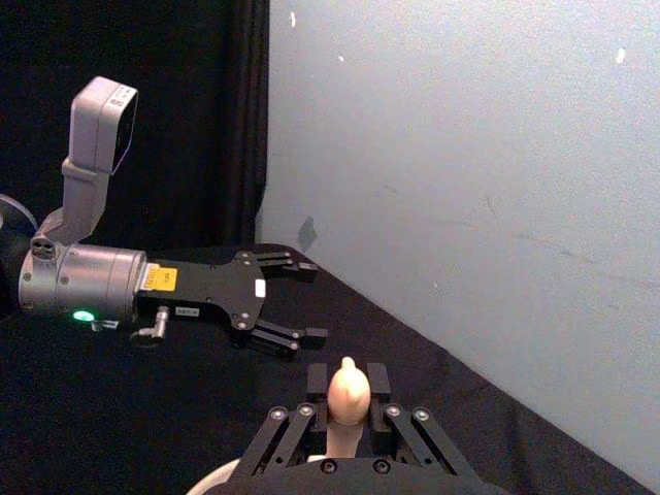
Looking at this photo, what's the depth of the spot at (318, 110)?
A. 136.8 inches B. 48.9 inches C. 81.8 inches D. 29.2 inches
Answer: D.
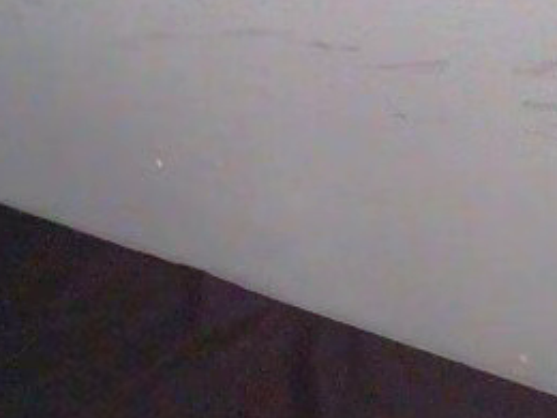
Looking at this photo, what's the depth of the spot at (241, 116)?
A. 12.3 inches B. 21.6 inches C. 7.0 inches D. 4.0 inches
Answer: B.
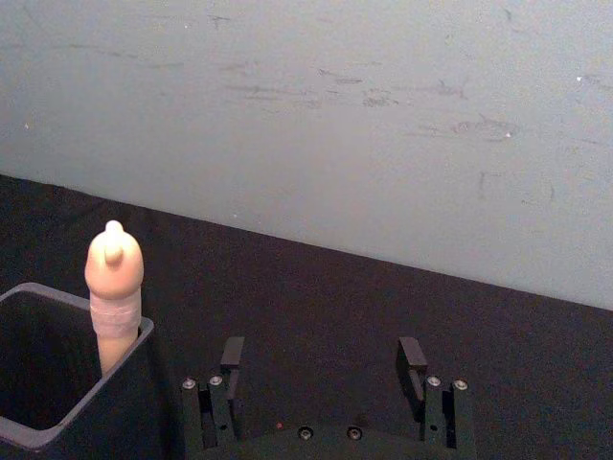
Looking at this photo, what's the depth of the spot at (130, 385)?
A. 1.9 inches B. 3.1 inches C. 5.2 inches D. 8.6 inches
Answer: C.
